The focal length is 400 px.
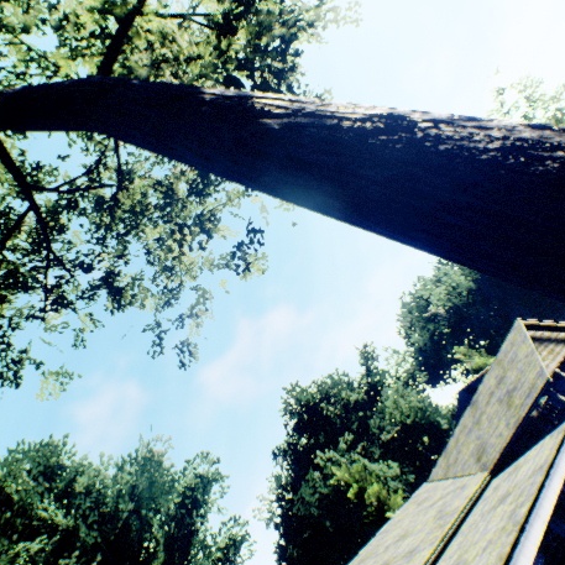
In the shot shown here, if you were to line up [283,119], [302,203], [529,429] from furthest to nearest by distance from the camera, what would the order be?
[529,429], [302,203], [283,119]

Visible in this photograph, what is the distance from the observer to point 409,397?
47.2m

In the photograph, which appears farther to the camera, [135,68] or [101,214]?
[101,214]

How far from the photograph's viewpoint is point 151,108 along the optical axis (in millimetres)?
2758

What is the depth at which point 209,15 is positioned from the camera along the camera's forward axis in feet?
19.7

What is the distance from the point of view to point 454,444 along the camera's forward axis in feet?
69.2

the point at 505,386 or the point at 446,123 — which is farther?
the point at 505,386

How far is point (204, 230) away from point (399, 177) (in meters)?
7.07

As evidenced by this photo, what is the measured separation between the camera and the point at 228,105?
2283mm

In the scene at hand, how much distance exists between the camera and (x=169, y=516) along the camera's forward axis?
3793 cm

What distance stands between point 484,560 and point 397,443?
154ft

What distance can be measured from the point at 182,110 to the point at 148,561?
4642 cm

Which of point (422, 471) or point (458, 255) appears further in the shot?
point (422, 471)

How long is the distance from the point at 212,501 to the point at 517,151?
40.1m

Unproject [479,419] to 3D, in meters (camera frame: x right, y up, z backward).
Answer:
(8.85, -6.14, -19.00)

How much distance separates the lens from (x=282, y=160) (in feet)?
6.66

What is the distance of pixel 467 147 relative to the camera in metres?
1.50

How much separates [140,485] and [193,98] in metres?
38.2

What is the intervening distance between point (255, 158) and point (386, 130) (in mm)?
765

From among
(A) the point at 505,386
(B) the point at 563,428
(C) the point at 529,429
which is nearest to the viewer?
(B) the point at 563,428

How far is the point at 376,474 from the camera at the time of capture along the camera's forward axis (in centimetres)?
4433

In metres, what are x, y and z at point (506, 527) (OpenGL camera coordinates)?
(4.63, -5.07, -8.88)

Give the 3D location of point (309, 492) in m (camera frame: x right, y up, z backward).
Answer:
(2.92, -23.98, -47.13)
